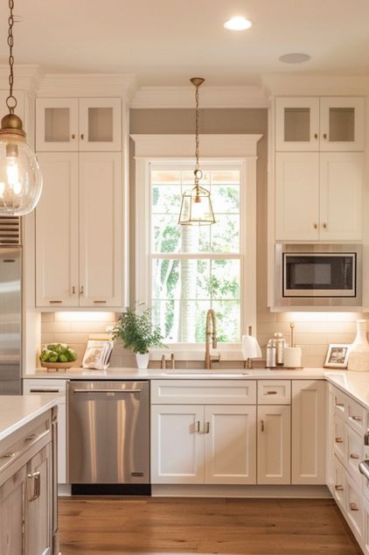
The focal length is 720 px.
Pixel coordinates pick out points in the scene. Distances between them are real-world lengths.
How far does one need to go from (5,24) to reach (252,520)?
3.40m

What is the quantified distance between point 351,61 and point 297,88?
45cm

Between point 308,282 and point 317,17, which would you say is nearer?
point 317,17

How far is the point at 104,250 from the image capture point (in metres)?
5.31

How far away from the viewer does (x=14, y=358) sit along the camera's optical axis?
503 centimetres

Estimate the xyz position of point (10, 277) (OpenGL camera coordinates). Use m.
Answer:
(-1.22, 0.00, -5.08)

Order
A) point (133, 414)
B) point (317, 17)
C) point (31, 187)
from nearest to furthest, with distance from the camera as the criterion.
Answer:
point (31, 187) < point (317, 17) < point (133, 414)

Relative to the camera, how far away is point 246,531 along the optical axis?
4.27 m

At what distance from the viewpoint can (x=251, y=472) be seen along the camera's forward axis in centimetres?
501

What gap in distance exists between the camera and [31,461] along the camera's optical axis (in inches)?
120

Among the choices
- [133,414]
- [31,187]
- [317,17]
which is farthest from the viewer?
[133,414]

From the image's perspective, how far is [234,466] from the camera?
5.01 m

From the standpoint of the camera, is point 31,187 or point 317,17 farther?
point 317,17

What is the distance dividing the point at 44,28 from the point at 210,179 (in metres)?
1.84

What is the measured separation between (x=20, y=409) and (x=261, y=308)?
112 inches

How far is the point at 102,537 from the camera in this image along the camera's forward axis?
4.17 metres

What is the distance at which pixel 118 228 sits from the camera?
5.32m

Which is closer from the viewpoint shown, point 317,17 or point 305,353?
point 317,17

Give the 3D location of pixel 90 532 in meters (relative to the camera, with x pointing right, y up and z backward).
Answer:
(-0.57, -1.54, -4.25)

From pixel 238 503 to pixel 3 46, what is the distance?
11.3 ft

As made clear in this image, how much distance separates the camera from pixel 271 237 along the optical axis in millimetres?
5326

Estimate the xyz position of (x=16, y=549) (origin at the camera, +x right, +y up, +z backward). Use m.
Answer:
(-0.66, -1.07, -2.77)

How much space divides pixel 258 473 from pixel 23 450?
2492mm
